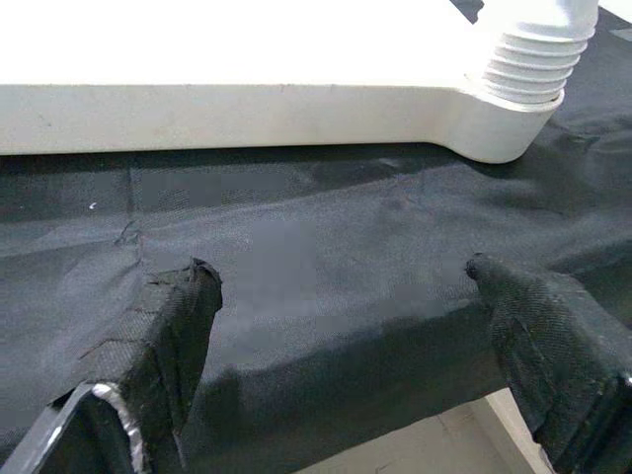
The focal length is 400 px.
Could you check which is nearer to the camera, the spot at pixel (445, 161) or the spot at pixel (322, 408)? Reply in plain English.
Answer:
The spot at pixel (322, 408), I think.
I'd like the distance from the camera to the spot at pixel (578, 290). Reply in plain English.
Answer:
The camera is 77 millimetres from the spot at pixel (578, 290).
How much more remote from the camera is the spot at pixel (119, 141) than the spot at pixel (593, 440)? Reply in plain English.
Answer:
Approximately 124 millimetres.
What's the camera depth reading for the spot at pixel (591, 268)? Reply in plain English.
Answer:
192 millimetres.
Is the separation between the spot at pixel (421, 181) and the camera under 300 millimetres? Reply YES or NO.
Answer:
YES
I'd like to know the distance between the spot at pixel (119, 141) and the spot at pixel (445, 161). Reply in plain English.
Answer:
Straight line: 170 millimetres.
